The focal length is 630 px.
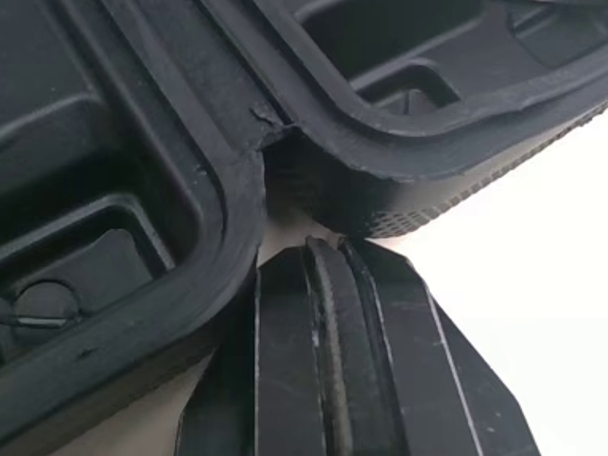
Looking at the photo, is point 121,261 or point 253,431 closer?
point 253,431

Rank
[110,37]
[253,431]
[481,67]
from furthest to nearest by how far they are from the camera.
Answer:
1. [481,67]
2. [110,37]
3. [253,431]

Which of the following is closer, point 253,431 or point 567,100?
point 253,431

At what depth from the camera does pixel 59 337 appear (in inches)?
2.48

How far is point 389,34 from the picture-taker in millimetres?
100

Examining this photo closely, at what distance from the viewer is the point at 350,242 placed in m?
0.088

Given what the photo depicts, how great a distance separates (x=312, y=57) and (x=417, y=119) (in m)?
0.015

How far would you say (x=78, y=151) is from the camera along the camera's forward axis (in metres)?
0.083

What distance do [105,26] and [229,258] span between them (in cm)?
4.0

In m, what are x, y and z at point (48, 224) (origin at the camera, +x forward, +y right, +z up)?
(0.088, -0.037, 0.001)

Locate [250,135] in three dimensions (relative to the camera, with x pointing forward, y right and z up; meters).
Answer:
(0.074, -0.006, 0.011)

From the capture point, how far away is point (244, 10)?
82 millimetres

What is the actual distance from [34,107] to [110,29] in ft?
0.049

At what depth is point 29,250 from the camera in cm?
8.7

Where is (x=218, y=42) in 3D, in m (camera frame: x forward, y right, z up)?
(0.080, -0.011, 0.024)

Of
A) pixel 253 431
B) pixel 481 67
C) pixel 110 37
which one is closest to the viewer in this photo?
pixel 253 431

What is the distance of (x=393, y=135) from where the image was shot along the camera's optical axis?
74 millimetres

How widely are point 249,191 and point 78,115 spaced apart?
3.0cm

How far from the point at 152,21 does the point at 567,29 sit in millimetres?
76

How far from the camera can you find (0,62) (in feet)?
0.279

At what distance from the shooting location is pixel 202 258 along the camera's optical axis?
0.219 ft

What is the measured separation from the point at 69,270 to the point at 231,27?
4.2cm
